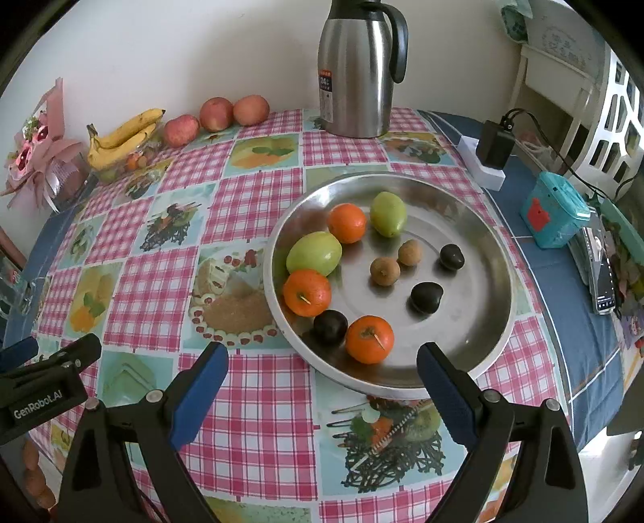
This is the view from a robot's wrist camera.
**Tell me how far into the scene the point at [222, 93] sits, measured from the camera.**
Maybe 39.7 centimetres.

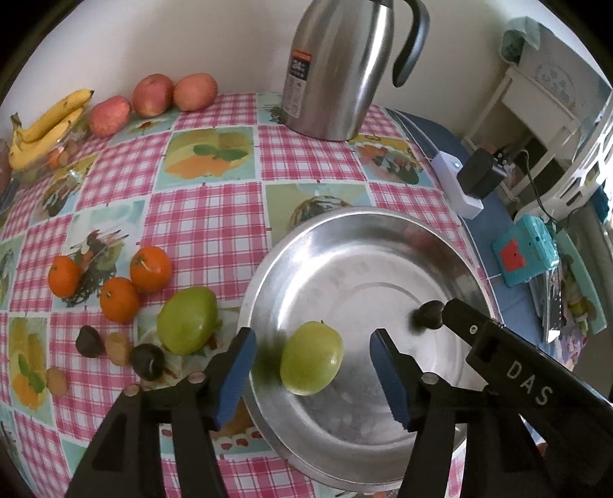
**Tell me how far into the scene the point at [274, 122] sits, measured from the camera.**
Maybe 29.3 centimetres.

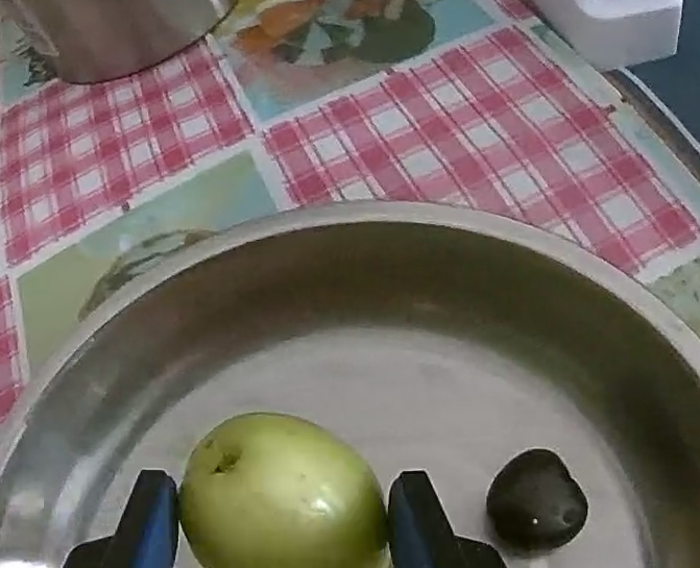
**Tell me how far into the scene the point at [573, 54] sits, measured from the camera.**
Maybe 24.6 centimetres.

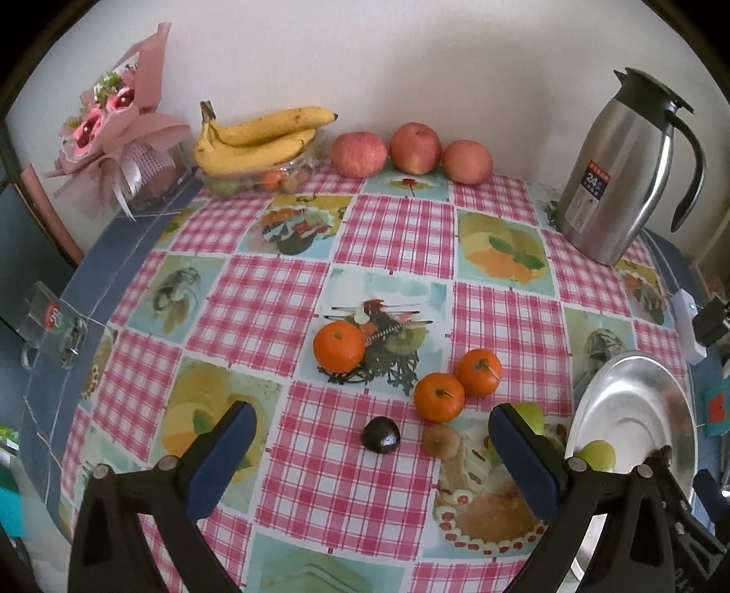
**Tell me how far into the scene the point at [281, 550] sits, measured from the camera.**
Maybe 14.8 centimetres.

